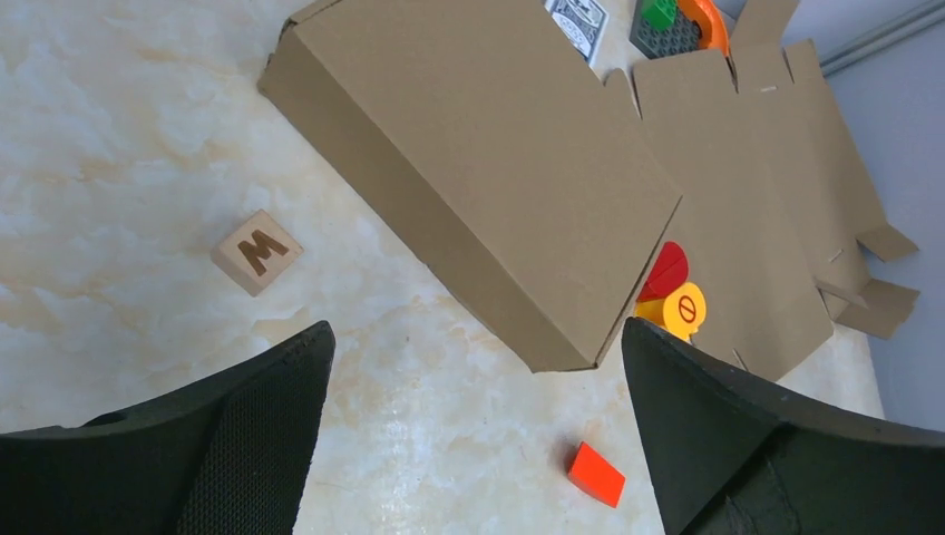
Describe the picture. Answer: Two dark gripper fingers reach over a marbled surface with brown cardboard boxes, a wooden letter block, a small red-orange block and a few colorful toy pieces.
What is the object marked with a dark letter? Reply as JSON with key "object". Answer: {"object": "wooden letter block"}
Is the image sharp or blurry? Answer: Mostly sharp and evenly lit
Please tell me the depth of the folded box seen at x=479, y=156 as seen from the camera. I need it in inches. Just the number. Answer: 11.3
